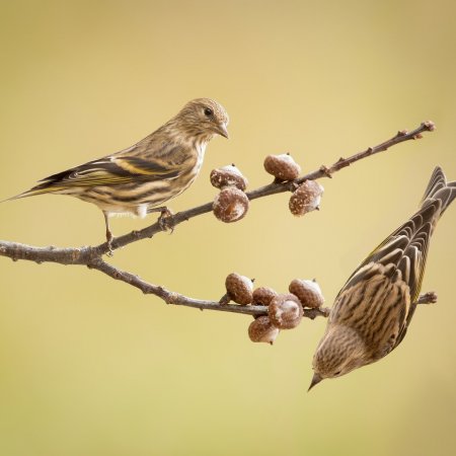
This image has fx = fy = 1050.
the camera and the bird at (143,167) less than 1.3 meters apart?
yes
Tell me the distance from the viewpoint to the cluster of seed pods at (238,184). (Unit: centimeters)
51.6 centimeters
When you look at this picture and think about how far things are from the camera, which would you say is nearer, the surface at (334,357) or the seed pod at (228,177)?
the seed pod at (228,177)
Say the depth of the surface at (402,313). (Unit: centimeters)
66.3 centimeters
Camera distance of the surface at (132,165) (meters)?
0.572 meters
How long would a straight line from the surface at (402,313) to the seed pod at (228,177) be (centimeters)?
19.8 centimeters
